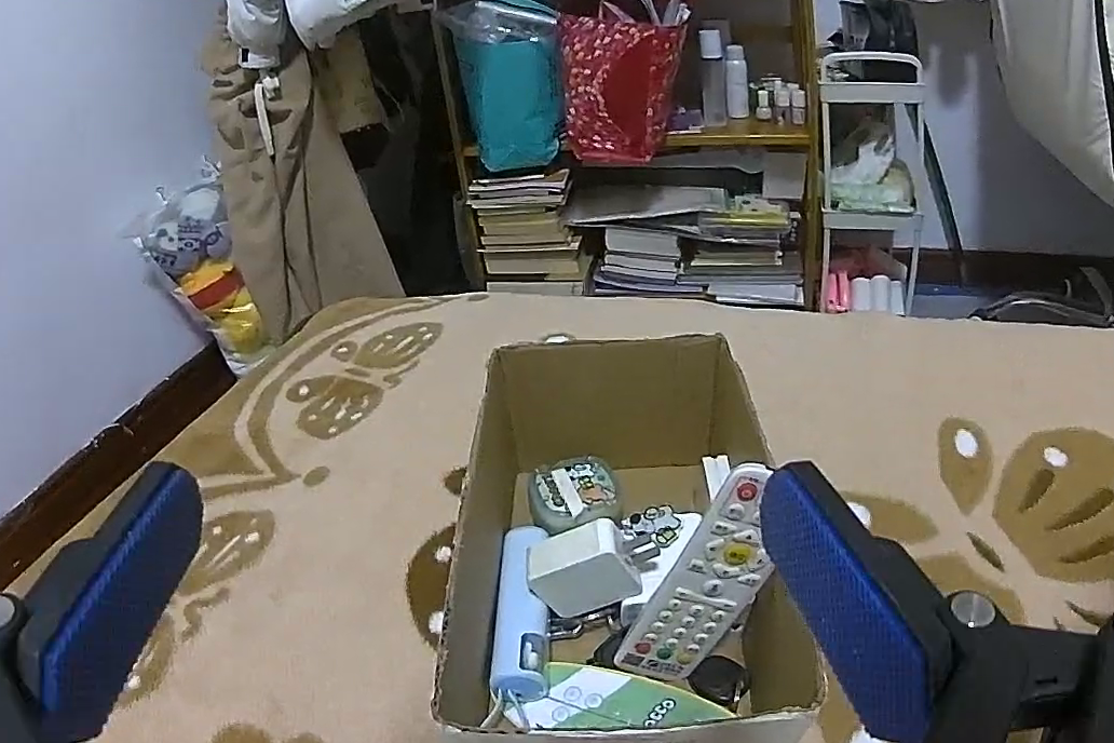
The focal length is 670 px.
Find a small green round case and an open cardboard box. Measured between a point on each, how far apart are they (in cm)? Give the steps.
Small green round case: at (575, 491), depth ≈ 39.2 cm
Open cardboard box: at (773, 732), depth ≈ 18.3 cm
Offset in the image plane ≈ 5.8 cm
Depth offset = 39.2 - 18.3 = 20.9 cm
Total distance = √(offset in the image plane² + depth offset²) = √(5.8² + 20.9²) = 21.7 cm
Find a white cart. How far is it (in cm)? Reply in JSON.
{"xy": [870, 187], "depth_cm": 105.6}
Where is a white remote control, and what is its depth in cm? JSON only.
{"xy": [697, 581], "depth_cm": 26.0}
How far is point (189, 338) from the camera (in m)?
1.402
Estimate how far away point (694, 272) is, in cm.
128.4
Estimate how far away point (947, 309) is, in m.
1.221
